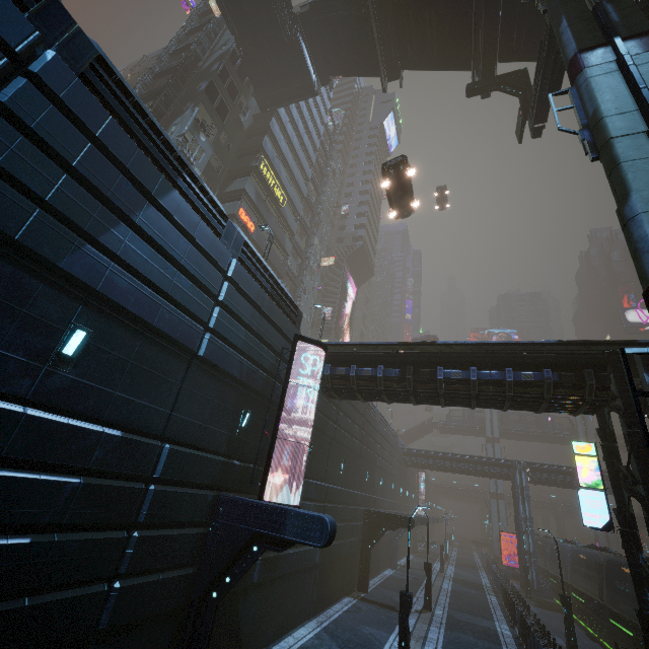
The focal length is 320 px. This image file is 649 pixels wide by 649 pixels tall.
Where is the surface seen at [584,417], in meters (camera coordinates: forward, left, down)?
(55.47, -44.46, 15.86)

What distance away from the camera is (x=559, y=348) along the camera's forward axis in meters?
13.1

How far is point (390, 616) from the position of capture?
18.3 meters

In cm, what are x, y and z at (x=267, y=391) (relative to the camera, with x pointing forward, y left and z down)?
(1239, 219, 257)

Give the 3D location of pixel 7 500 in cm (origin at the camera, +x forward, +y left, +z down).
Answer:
(522, 510, 283)

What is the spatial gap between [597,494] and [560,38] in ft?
56.0

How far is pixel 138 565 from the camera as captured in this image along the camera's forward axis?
729 centimetres

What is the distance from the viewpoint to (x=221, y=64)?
27.1 m

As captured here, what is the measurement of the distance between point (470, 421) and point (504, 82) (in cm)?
5613

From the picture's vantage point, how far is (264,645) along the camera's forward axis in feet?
39.7

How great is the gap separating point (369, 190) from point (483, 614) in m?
62.3

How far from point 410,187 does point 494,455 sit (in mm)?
54385

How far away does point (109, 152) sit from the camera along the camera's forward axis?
697 centimetres

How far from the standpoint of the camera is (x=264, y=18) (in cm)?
2617

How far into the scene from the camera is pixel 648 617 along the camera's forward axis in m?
10.7

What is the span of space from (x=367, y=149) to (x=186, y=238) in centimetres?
7193

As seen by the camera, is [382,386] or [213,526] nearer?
[213,526]

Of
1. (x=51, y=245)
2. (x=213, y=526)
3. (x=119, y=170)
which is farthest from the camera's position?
(x=213, y=526)

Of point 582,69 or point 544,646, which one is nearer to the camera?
point 582,69

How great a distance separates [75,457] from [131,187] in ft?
19.0

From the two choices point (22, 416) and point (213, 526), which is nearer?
point (22, 416)

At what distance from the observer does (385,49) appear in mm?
24969

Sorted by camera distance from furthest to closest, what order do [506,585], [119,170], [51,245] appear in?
[506,585], [119,170], [51,245]
